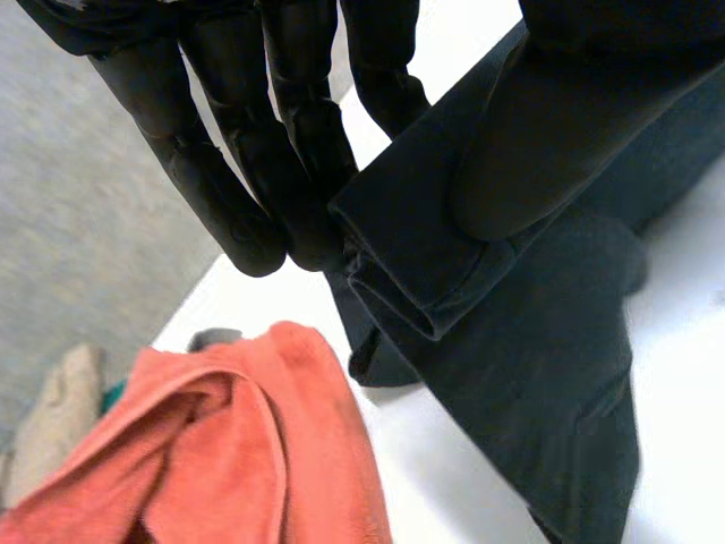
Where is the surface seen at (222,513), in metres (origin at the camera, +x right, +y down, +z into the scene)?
(-0.105, 0.178, 0.329)

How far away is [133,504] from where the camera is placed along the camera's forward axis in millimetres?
334

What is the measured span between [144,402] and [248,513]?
0.112 metres

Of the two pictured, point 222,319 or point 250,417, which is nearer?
point 250,417

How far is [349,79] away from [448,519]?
0.750 m

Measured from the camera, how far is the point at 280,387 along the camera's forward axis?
37.7cm

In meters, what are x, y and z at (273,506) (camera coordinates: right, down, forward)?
(-0.065, 0.167, 0.321)

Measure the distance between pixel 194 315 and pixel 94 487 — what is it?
1.173 ft

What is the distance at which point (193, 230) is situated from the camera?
0.708 m

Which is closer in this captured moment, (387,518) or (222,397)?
(387,518)

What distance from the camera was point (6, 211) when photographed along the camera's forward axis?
1.831 ft

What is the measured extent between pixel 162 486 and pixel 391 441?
7.36 inches

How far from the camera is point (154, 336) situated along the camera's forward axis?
715 millimetres

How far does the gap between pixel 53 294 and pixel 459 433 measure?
595 mm

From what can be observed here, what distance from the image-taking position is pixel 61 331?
631 millimetres

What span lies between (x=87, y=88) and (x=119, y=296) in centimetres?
29.0

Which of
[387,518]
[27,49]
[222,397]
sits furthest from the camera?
[27,49]

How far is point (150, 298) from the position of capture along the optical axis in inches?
27.39

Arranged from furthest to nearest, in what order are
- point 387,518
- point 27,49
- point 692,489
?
point 27,49 > point 387,518 > point 692,489

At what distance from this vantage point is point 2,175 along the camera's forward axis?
1.792 feet

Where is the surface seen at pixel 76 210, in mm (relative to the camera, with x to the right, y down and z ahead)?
(-393, -90, 603)

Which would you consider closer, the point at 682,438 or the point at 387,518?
the point at 682,438

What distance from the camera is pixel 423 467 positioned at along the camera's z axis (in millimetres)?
292
